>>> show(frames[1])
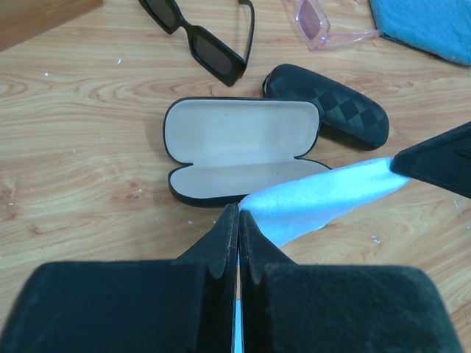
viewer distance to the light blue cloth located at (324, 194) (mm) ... 173
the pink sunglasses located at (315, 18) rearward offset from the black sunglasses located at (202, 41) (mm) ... 73
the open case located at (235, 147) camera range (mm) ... 286
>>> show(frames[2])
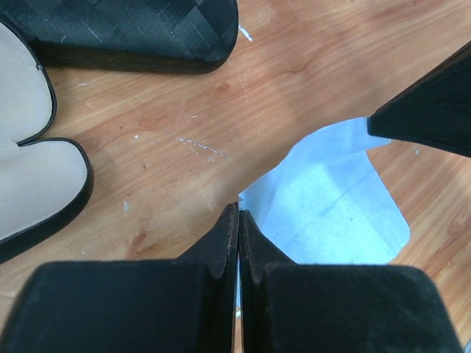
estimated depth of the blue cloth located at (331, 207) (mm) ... 200
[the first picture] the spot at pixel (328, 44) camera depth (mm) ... 397
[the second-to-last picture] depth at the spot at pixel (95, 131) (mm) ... 252
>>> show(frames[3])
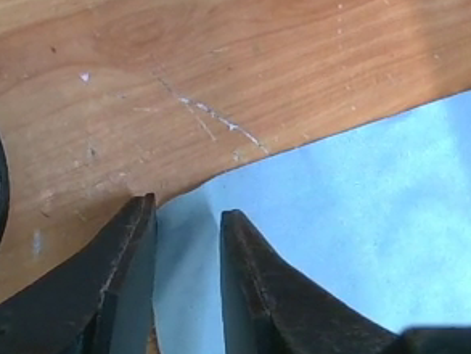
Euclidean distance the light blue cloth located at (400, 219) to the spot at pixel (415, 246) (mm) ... 10
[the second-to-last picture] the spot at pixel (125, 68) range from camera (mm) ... 160
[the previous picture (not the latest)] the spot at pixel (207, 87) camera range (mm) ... 183
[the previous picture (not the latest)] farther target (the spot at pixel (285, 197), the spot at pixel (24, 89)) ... spot at pixel (285, 197)
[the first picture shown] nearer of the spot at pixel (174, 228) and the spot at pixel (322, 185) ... spot at pixel (322, 185)
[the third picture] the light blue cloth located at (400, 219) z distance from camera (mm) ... 187
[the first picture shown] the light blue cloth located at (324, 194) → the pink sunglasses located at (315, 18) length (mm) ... 286
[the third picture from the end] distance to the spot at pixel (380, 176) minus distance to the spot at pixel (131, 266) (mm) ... 154
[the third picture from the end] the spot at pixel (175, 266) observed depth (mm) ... 34
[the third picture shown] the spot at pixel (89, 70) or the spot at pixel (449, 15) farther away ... spot at pixel (449, 15)
